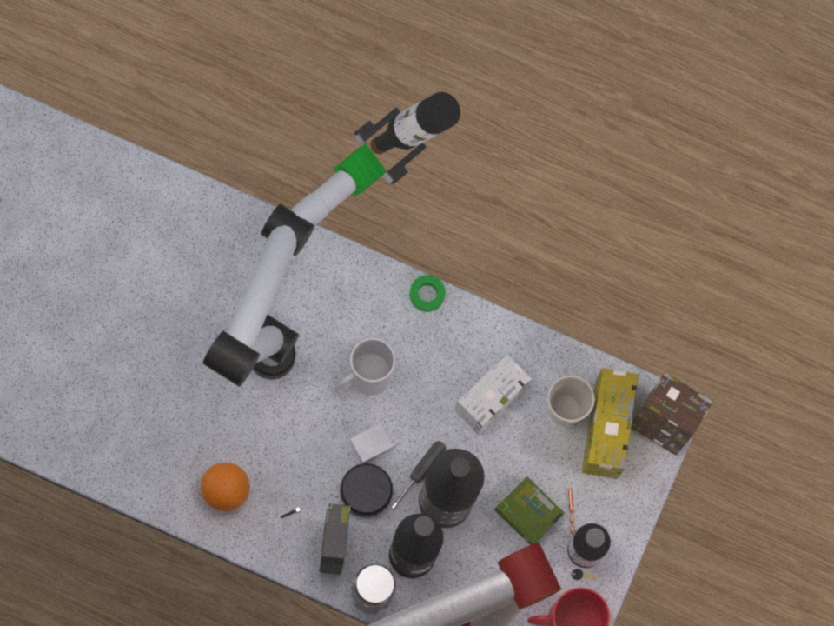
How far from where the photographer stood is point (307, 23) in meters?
5.299

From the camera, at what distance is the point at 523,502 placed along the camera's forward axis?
435.2 cm

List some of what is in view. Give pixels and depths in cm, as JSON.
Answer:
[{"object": "can", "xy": [366, 490], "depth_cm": 433.2}]

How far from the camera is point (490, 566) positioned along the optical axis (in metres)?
4.351

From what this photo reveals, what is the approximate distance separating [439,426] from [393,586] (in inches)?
12.45

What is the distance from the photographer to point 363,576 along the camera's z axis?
4212mm

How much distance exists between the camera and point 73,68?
524.7cm

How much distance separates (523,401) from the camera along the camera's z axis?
4419 mm

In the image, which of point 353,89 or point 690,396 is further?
point 353,89

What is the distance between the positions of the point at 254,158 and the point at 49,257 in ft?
2.875

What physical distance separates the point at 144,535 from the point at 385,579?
3.109 feet

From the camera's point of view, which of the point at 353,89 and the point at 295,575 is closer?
the point at 295,575

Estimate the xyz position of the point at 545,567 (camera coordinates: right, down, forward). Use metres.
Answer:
(0.177, 0.352, 3.714)

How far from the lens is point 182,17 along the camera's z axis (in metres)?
5.285

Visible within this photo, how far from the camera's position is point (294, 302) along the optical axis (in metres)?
4.435

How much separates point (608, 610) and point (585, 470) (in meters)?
0.244

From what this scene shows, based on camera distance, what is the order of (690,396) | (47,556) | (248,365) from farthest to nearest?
1. (47,556)
2. (690,396)
3. (248,365)

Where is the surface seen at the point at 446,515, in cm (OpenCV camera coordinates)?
(4.7, 31.9, 423.7)
